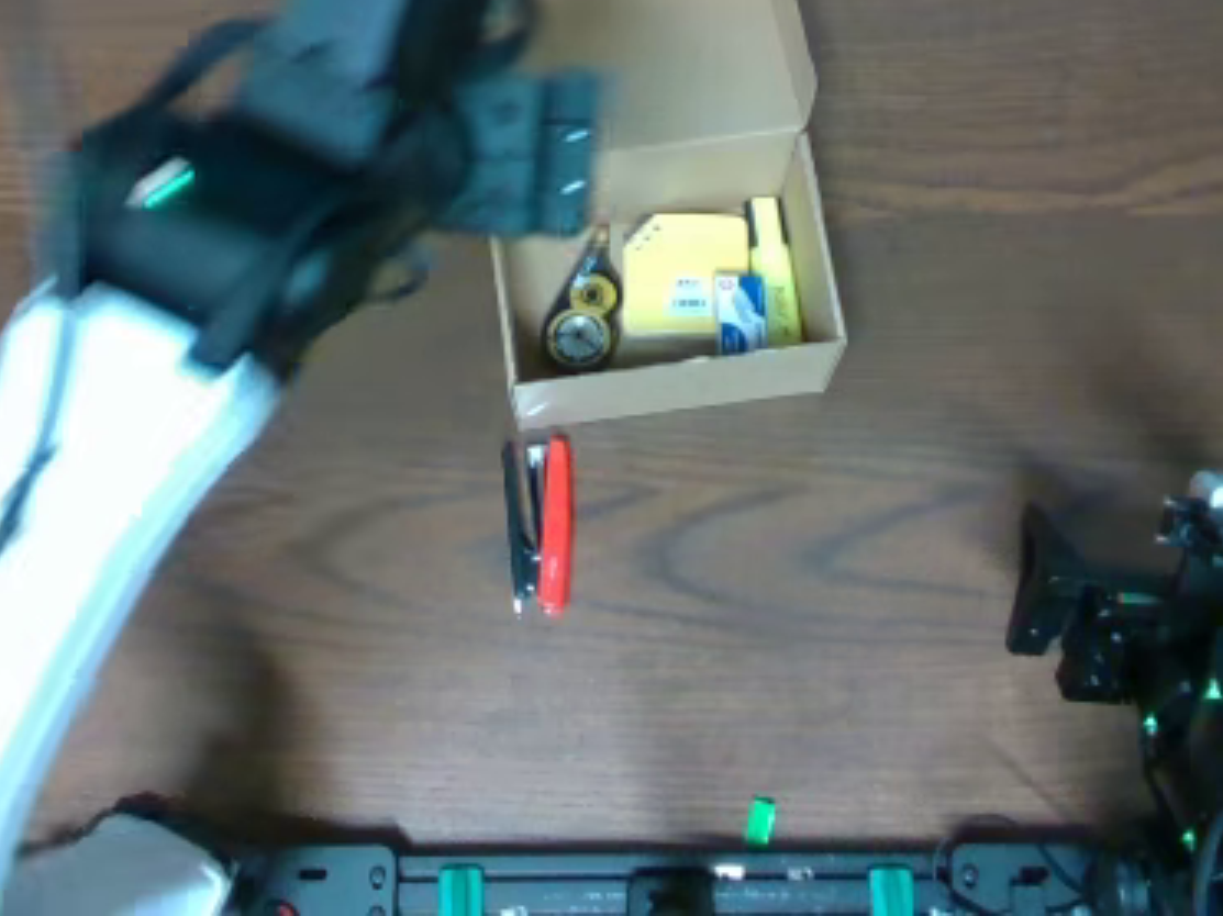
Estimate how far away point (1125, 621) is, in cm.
71.2
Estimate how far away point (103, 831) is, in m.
0.643
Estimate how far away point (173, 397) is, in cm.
40.7
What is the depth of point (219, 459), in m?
0.441
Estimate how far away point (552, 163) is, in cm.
60.2
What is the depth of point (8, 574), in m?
0.398
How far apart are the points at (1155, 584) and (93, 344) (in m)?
0.523
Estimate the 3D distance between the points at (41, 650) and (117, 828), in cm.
29.8
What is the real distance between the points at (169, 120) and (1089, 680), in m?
0.526
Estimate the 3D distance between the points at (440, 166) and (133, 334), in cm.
15.6
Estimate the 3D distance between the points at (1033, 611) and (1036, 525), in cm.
5.7
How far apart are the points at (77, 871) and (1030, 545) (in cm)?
48.6
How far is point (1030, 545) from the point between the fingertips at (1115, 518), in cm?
5.6
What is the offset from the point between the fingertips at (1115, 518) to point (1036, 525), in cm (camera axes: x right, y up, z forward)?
-5.2, 0.1, -3.3
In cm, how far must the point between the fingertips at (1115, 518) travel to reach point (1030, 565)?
6.2
